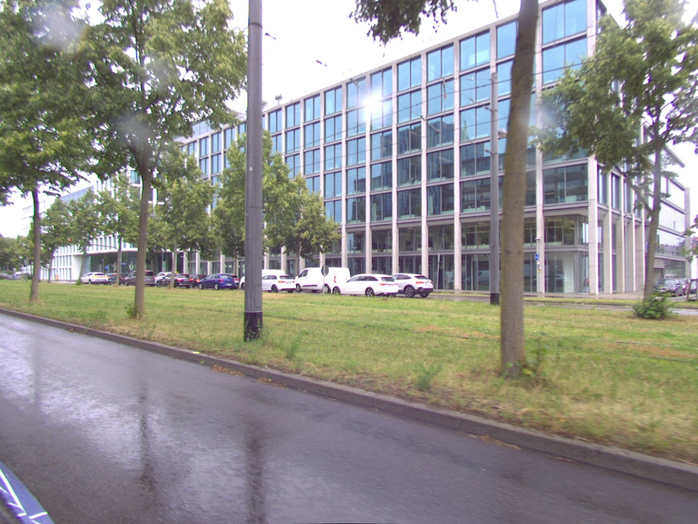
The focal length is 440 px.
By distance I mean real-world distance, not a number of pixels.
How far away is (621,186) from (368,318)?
129 ft

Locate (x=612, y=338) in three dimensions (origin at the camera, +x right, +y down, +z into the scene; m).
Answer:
(4.84, 1.36, 8.01)

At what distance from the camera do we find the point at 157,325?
9416 mm

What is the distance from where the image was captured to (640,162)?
151ft

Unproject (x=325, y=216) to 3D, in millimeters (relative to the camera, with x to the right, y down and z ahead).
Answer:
(-2251, -4294, 42233)

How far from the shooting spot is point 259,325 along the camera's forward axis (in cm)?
1042

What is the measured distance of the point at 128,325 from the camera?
30.0 feet

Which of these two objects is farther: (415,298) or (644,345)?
(415,298)

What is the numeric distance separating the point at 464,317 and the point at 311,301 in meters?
8.61

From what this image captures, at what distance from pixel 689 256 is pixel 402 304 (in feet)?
55.3

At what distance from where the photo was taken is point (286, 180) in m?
26.5

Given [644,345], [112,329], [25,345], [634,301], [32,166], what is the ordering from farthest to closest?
[634,301] → [32,166] → [112,329] → [25,345] → [644,345]

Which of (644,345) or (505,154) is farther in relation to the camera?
(644,345)

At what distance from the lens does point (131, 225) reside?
37.9m

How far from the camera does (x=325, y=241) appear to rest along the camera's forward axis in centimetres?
4111

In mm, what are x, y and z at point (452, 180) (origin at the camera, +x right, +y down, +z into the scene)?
(10312, -7963, 43588)

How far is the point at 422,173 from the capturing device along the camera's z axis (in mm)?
45539

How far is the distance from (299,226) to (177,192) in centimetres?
1167

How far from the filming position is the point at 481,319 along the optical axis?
1100 centimetres

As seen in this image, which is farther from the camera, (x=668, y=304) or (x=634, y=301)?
(x=634, y=301)

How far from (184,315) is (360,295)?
35.4 feet

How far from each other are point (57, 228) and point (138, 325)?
51789 mm

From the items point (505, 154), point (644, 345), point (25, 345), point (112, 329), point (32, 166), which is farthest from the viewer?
point (32, 166)
